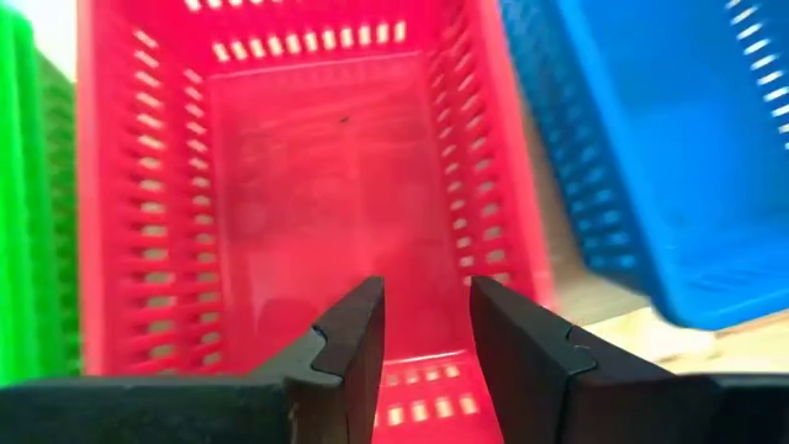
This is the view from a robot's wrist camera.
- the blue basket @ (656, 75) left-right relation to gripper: right
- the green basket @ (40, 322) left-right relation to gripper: left
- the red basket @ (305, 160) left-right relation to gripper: left
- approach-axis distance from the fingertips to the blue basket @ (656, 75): 3.3 in
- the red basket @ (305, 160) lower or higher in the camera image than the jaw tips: higher
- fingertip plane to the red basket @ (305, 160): 2.6 in
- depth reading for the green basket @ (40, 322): 4.1 in
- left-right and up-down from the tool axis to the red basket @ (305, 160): left 1.9 in; up 1.0 in
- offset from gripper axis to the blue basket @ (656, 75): right 4.0 in; up 2.3 in
